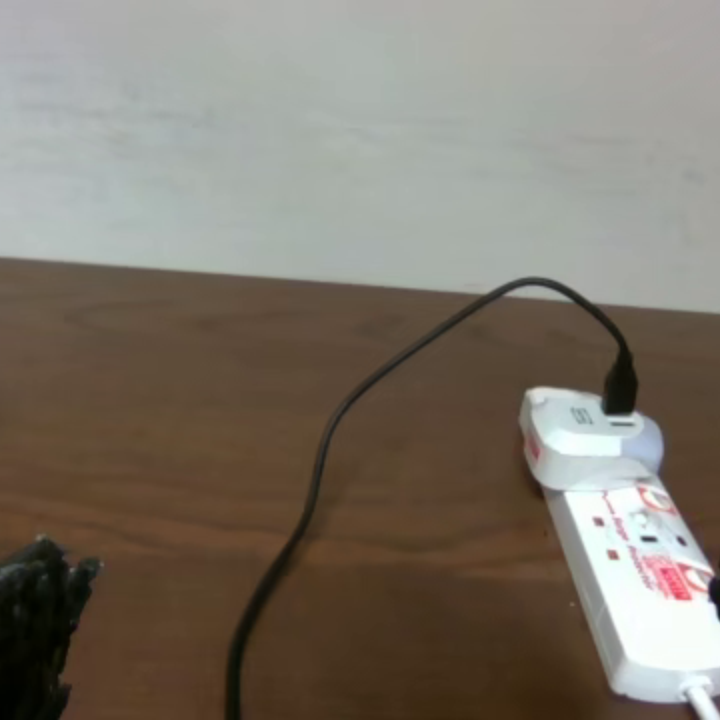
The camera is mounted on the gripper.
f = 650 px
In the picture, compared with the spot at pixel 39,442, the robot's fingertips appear lower.
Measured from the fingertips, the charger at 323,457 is 11.4in away.
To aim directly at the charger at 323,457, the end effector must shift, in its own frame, down.
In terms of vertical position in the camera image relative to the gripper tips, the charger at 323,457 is further up.
